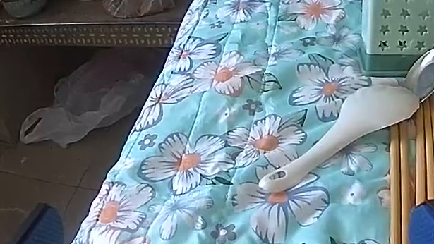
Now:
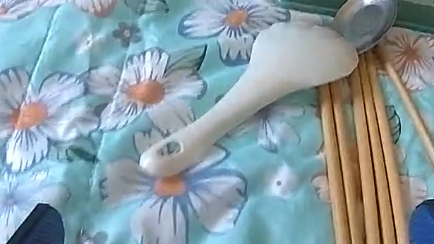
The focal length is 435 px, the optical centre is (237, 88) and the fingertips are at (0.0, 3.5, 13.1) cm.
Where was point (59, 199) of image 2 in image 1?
[204, 206]
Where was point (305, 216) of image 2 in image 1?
[369, 216]
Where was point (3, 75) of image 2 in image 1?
[170, 138]
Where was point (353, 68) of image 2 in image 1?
[412, 113]
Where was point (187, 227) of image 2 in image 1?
[286, 222]
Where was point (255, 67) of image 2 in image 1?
[341, 120]
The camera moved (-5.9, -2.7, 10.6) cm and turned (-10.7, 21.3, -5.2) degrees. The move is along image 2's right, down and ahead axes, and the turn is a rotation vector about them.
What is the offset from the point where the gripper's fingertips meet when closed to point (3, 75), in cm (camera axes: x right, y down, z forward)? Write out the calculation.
Same point in image 1: (170, 138)
Lens distortion: noticeable, but triangulation still works here
With the camera's turn undone = (170, 138) rotated by (10.7, -21.3, 5.2) degrees = (-16, 42)
Parallax in y = 42 - 75 = -33 px
Pixels from centre = 42 - 88 = -46 px
Depth = (focal length × move down - pixels from centre × move ahead) / parallax = (435 × (-2.7) - (-46) × 10.6) / (-33) = (-1174.5 - (-487.6)) / (-33) = -686.9 / (-33) = 20.8 cm
Right of the camera ≈ -12.6 cm
Down from the camera ≈ -0.7 cm
Offset = (right, down, depth) - fingertips = (-12.6, -0.7, 20.8) - (0.0, 3.5, 13.1) = (-12.6, -4.2, 7.7) cm
Between the fingers? no
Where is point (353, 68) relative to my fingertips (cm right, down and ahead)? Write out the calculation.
Same point in image 1: (412, 113)
Lens distortion: too large to triangulate
Depth ≈ 26.1 cm
Right of the camera = (x - centre x) × depth / focal length = (353 - 237) × 26.1 / 435 = 7.0 cm
Down from the camera = (y - centre y) × depth / focal length = (68 - 88) × 26.1 / 435 = -1.2 cm
Offset = (right, down, depth) - fingertips = (7.0, -1.2, 26.1) - (0.0, 3.5, 13.1) = (7.0, -4.7, 13.0) cm
Between the fingers? no
